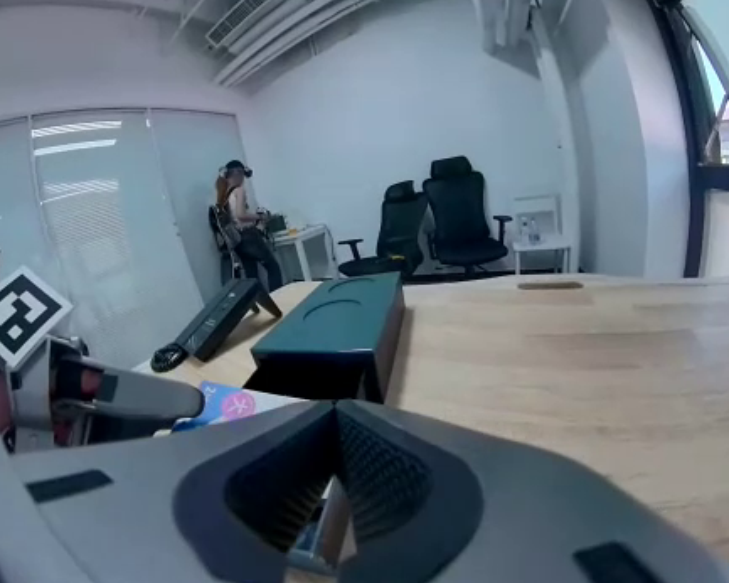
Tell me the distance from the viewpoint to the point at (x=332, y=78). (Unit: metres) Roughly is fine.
2.1 meters
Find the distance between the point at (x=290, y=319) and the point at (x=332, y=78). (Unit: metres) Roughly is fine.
2.8 meters
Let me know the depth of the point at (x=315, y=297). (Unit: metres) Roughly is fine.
0.4 meters
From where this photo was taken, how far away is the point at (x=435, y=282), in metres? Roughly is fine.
2.5 meters
